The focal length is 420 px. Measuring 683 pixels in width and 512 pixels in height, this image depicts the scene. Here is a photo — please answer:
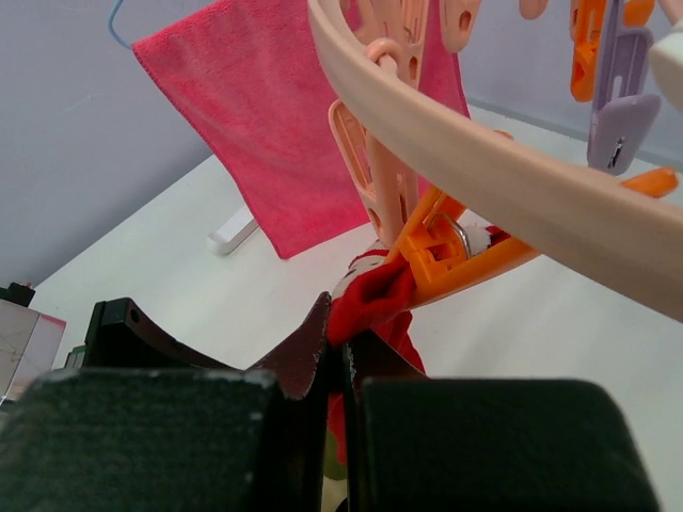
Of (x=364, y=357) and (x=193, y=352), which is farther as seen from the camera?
(x=193, y=352)

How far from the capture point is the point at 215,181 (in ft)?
2.19

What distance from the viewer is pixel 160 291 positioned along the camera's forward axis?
55.3cm

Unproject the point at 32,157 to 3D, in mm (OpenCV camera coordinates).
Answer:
(-424, -134, 564)

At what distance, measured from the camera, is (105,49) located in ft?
1.84

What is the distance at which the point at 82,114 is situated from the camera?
0.58m

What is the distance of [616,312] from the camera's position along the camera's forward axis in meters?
0.40

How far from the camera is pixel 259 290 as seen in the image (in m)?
0.52

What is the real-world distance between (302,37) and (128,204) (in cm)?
46.5

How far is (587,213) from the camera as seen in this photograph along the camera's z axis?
0.06 m

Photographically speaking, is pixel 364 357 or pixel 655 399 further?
pixel 655 399

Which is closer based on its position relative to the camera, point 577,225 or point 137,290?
point 577,225

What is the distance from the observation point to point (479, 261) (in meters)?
0.09

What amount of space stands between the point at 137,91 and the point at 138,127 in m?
0.05

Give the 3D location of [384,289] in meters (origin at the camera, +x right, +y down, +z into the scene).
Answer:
(0.011, 0.009, 0.109)

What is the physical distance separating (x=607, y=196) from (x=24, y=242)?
0.75 meters

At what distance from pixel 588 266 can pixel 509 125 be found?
0.59 m

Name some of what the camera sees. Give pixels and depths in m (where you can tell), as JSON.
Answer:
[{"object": "red sock", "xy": [374, 300]}, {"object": "orange clip", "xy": [448, 251], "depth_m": 0.105}]
